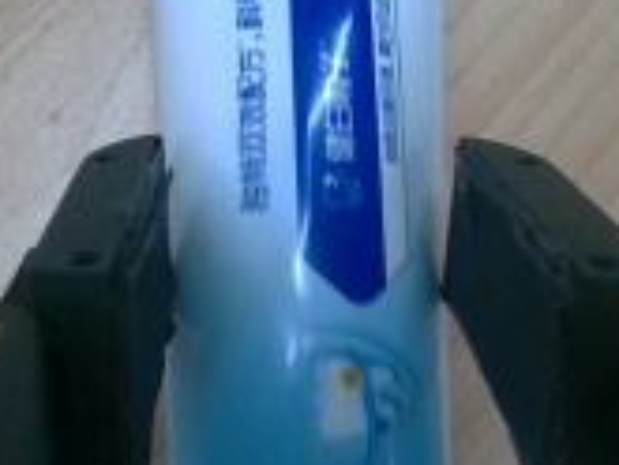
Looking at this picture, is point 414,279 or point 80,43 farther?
point 80,43

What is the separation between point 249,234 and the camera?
100mm

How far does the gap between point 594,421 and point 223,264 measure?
46 millimetres

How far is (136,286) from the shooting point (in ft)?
0.267

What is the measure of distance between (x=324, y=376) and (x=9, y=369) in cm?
4.1

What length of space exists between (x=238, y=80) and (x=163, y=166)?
1.4 centimetres

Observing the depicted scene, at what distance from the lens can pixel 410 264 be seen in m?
0.102

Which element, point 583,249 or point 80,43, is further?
point 80,43

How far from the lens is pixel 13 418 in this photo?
0.062m

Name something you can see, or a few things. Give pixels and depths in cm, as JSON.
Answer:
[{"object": "toothpaste tube", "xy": [301, 144], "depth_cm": 10.0}]

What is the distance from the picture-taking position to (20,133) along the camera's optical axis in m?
0.129

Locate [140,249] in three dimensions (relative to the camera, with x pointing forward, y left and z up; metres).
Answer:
(0.085, 0.018, -0.002)

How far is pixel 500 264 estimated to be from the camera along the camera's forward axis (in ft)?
0.298

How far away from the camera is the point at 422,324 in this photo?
4.04 inches

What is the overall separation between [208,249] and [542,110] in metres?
0.067

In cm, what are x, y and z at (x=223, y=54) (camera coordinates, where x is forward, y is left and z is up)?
(10.3, 1.1, 2.3)

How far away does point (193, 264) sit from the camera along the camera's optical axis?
4.07 inches

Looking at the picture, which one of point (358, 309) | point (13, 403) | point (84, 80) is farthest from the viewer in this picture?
point (84, 80)
